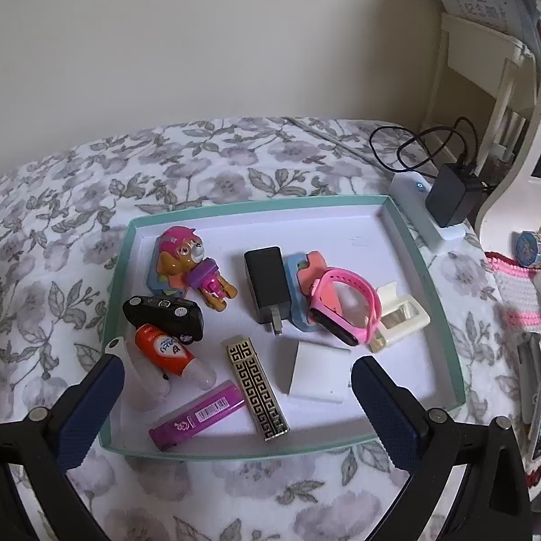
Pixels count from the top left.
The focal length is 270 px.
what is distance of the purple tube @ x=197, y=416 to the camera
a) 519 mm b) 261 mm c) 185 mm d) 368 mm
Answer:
c) 185 mm
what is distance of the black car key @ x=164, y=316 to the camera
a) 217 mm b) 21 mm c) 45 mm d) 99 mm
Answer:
a) 217 mm
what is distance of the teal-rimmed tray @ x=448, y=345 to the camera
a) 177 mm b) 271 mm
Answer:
a) 177 mm
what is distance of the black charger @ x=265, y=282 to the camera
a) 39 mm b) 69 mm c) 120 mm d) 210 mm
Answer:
d) 210 mm
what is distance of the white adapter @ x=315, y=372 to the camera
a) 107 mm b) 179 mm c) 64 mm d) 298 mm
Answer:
b) 179 mm
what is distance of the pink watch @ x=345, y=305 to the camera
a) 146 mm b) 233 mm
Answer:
b) 233 mm
